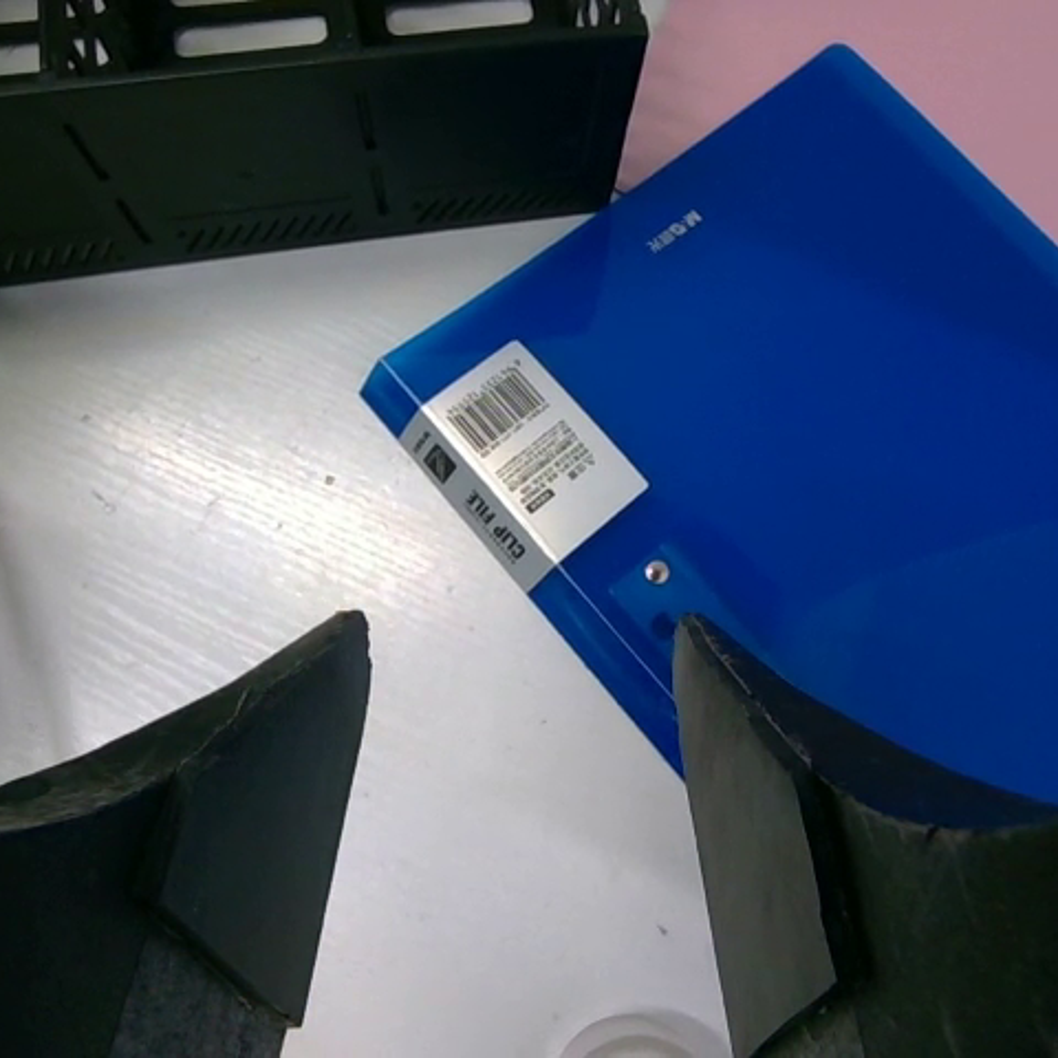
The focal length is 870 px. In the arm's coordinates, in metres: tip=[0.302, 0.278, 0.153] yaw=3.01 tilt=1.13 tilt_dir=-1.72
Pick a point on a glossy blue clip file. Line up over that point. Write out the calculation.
Glossy blue clip file: at (922, 468)
Where the gripper would land: (514, 686)
Error right in the picture: about 0.145 m
Error up in the picture: about 0.078 m
Picture right, in the arm's axes = (cos(yaw), sin(yaw)) = (cos(3.01), sin(3.01)) = (-0.991, 0.131)
Picture up, in the arm's axes = (-sin(yaw), cos(yaw)) = (-0.131, -0.991)
Move = error right * picture right + error up * picture up = 0.145 * (-0.991, 0.131) + 0.078 * (-0.131, -0.991) = (-0.154, -0.058) m
Target = tip + move = (0.302, 0.278) + (-0.154, -0.058) = (0.148, 0.220) m
Length of the move = sqrt((-0.154)^2 + (-0.058)^2) = 0.165 m
Lined up before the move (within 0.02 m)? 0.165 >= 0.02, so no
